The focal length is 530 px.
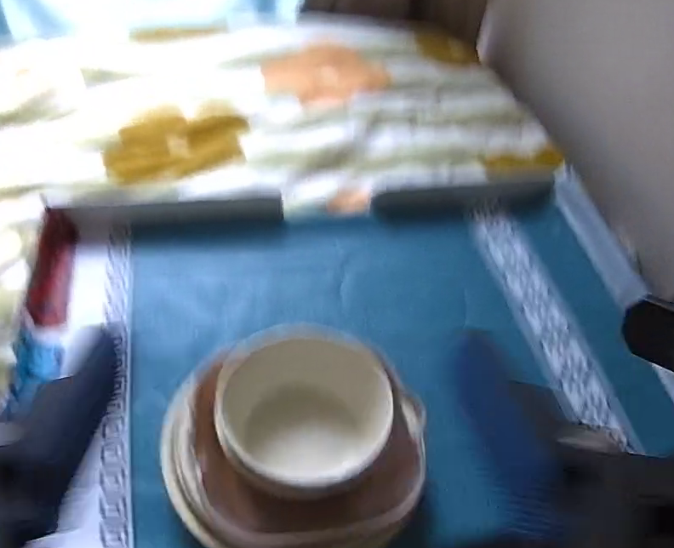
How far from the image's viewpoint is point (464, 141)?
101.2 cm

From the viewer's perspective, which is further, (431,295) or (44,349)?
(431,295)

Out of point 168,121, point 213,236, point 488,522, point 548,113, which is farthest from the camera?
point 548,113

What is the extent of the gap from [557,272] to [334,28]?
0.98m

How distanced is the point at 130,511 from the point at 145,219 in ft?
1.01

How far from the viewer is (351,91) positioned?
1.07 meters

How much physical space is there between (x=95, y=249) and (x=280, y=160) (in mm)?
457

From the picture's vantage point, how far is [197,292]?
0.48 m

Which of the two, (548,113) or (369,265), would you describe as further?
(548,113)

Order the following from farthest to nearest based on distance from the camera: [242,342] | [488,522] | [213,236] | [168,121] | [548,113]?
[548,113]
[168,121]
[213,236]
[242,342]
[488,522]

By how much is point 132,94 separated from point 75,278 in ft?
2.17

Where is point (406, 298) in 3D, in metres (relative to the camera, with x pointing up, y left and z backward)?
(-0.024, -0.068, -0.507)

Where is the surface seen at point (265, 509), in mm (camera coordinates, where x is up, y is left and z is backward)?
(-154, 43, -313)

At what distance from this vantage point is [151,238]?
514 millimetres

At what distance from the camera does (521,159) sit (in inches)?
38.95

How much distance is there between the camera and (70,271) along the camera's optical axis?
0.47m

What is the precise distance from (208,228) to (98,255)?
119mm

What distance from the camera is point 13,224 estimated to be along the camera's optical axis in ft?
2.27

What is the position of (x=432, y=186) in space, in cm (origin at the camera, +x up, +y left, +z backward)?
(9.9, -11.1, -59.0)

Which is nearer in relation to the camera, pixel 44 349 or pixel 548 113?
pixel 44 349

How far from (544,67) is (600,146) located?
26.8cm

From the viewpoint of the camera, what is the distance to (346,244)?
0.54m

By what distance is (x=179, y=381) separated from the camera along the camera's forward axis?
41.7 cm
